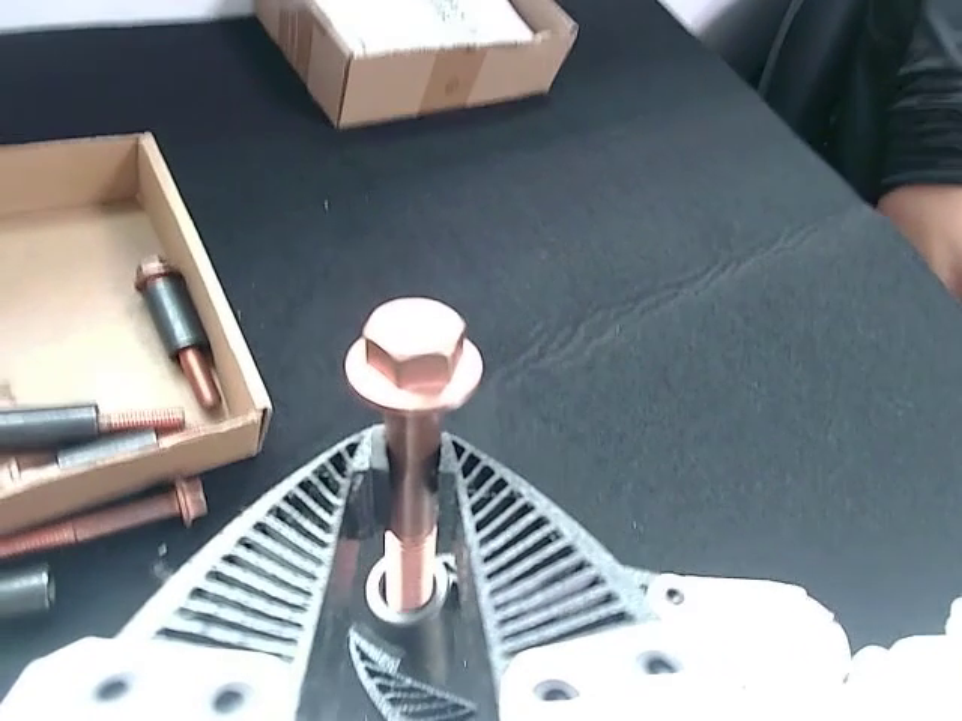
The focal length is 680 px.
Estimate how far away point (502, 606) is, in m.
0.090
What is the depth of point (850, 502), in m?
0.405
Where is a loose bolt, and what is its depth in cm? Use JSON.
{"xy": [114, 517], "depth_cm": 29.5}
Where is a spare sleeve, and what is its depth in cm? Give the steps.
Position in the image: (23, 591)
Endpoints: (21, 568), (29, 613)
Size in the image = sqrt((29 - 21)^2 + (613 - 568)^2) = 46 px
Physical size: about 1.8 cm
Depth = focal length * physical size / size in the image = 680 * 1.8 / 46 = 26.6 cm
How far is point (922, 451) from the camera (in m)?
0.452
